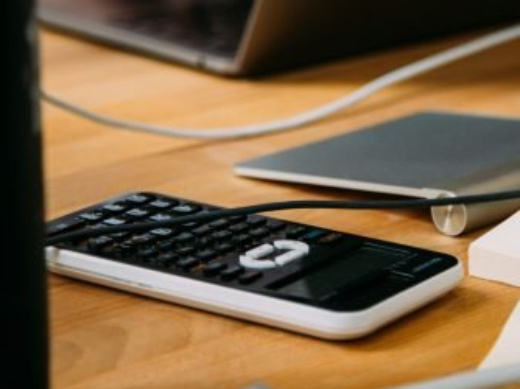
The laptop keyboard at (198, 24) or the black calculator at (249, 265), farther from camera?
The laptop keyboard sits farther back.
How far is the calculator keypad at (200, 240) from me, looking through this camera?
I'd estimate 34.1 in.
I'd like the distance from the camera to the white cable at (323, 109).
Around 43.2 in.
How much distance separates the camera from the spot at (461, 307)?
I'd say 33.2 in.
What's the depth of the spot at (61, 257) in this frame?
Depth: 34.2 in.
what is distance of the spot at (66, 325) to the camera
Roughly 32.7 in from the viewpoint.
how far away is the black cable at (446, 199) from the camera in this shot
I'd estimate 35.8 in.
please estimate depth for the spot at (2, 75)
The spot at (2, 75) sits about 26.9 in away.
